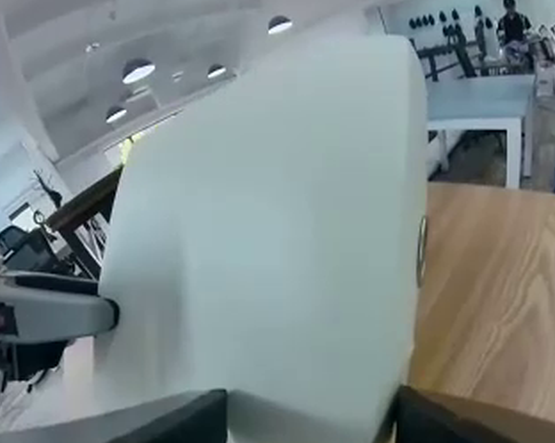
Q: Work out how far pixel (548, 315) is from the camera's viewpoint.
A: 18.8 centimeters
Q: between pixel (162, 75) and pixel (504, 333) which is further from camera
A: pixel (162, 75)
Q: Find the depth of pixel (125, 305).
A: 17.4 centimeters
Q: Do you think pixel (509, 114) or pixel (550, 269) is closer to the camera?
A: pixel (550, 269)
